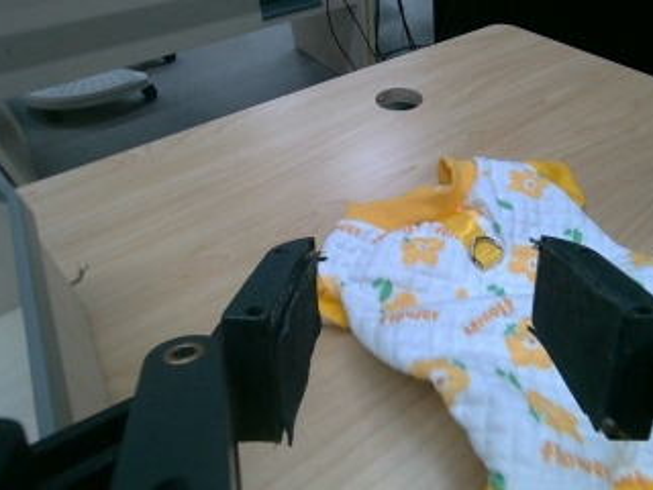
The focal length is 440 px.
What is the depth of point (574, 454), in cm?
17.3
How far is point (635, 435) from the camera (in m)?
0.07
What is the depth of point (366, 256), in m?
0.28
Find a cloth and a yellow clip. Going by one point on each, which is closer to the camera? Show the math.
Cloth: at (437, 313), depth ≈ 24.1 cm
Yellow clip: at (482, 246), depth ≈ 28.6 cm
Depths: 24.1 < 28.6
Closer: cloth
